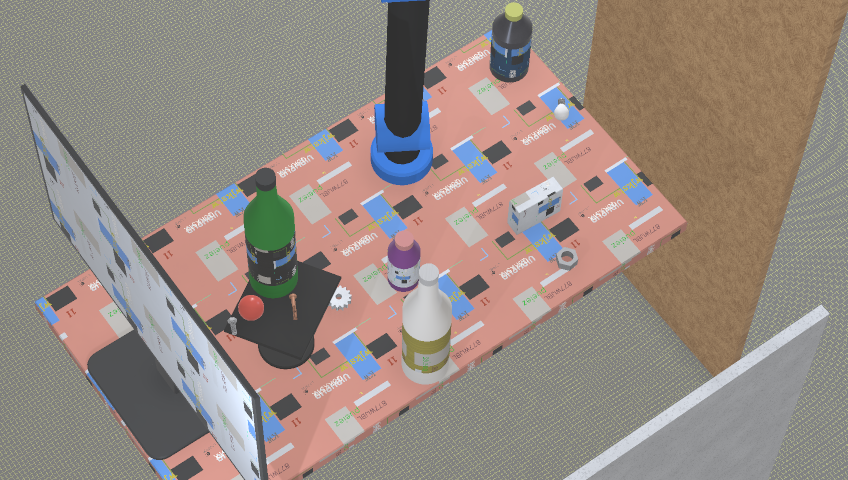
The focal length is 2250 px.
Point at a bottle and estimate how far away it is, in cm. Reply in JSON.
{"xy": [403, 262], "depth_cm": 359.1}
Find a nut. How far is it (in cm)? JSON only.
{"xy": [567, 253], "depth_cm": 370.2}
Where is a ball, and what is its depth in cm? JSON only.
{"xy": [251, 307], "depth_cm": 344.9}
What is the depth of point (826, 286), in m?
4.706
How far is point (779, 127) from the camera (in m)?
3.798
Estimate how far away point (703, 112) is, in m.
4.008
